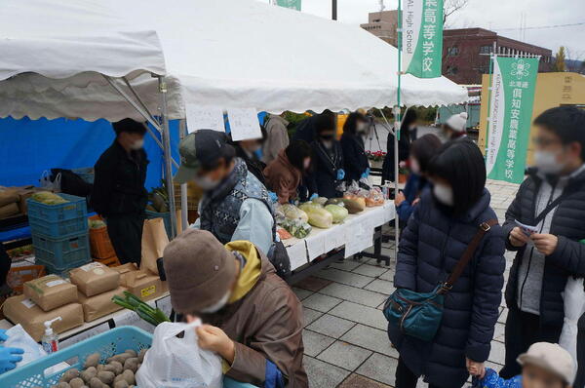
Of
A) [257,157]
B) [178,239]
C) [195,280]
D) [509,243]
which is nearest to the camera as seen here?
[195,280]

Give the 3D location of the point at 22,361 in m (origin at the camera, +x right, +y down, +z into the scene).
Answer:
(-1.29, 0.80, 2.03)

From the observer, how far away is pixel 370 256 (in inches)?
231

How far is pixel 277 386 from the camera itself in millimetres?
1616

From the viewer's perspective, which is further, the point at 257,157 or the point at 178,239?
the point at 257,157

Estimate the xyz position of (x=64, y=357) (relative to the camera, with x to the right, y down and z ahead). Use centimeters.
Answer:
(-105, 75, 195)

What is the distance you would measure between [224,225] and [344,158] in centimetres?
349

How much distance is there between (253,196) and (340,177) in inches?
128

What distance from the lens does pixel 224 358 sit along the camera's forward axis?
1.48 meters

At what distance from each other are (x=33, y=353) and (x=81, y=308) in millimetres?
523

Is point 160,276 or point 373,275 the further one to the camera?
point 373,275

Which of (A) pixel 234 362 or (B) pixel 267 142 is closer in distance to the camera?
(A) pixel 234 362

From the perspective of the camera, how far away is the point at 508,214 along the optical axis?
237 centimetres

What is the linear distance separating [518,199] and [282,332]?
1457 millimetres

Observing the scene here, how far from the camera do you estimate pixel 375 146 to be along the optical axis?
788 cm

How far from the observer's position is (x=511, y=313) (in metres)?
2.36

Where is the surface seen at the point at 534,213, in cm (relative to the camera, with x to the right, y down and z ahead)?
(115, 9, 201)

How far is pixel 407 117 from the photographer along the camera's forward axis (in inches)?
33.0

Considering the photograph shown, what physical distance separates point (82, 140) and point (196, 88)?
408 centimetres

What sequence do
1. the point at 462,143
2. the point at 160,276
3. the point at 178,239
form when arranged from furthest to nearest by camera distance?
the point at 160,276
the point at 178,239
the point at 462,143

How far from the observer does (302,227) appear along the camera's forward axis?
4191 mm

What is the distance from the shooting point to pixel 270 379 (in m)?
1.57

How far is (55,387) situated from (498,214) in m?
7.57
